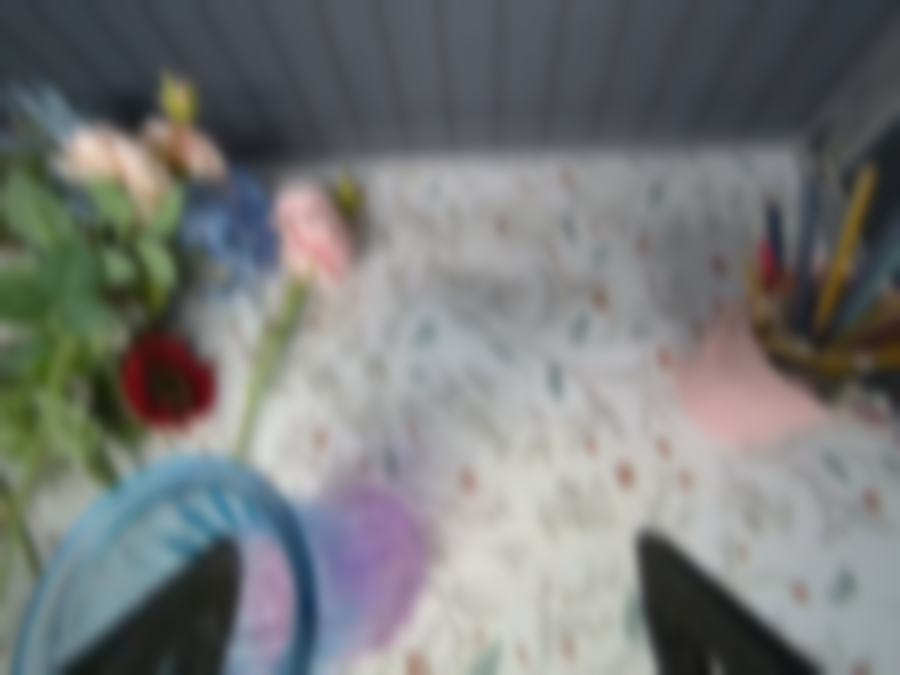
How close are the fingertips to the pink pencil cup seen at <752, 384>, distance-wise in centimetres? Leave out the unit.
25.7
